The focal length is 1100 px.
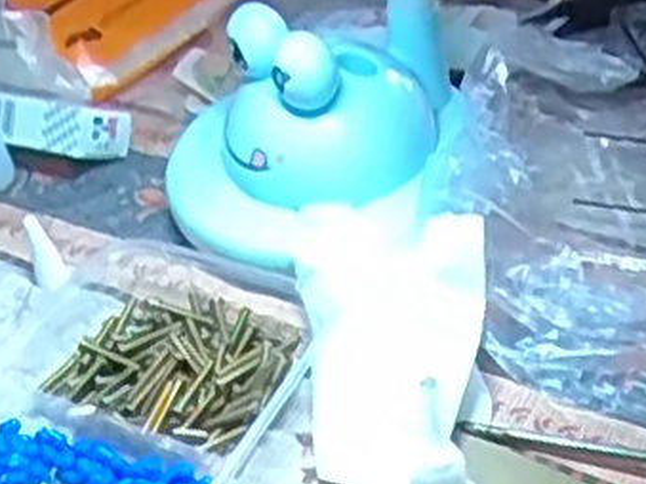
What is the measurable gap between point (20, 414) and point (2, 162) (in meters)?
0.173

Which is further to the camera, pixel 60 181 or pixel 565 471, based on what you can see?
pixel 60 181

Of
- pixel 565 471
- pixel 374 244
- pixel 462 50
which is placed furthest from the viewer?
pixel 462 50

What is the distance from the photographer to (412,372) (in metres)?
0.407

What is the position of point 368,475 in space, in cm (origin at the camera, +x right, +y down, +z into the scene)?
(1.6, 8.2, 38.3)

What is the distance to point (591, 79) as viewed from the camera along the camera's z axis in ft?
1.745

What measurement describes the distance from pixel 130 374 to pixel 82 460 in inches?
1.73

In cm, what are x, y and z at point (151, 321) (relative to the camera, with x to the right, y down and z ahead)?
(-6.9, 3.2, 44.8)

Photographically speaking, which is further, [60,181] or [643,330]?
[60,181]

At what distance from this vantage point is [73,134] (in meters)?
0.541

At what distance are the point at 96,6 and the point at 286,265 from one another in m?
0.273

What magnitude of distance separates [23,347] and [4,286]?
4.6cm

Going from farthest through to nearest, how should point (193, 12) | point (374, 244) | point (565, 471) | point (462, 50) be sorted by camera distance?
point (193, 12), point (462, 50), point (374, 244), point (565, 471)

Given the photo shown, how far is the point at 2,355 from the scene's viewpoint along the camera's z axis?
0.472m

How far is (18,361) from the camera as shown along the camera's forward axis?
465 millimetres

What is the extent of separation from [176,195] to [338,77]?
94 millimetres

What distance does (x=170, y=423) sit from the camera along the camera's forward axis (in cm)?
41.3

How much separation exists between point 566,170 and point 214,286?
0.172 metres

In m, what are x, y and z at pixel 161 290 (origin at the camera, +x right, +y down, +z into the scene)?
(-0.071, 0.021, 0.488)

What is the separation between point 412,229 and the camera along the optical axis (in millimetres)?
421

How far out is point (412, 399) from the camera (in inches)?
15.84

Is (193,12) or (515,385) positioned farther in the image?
(193,12)

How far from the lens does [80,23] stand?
643 mm
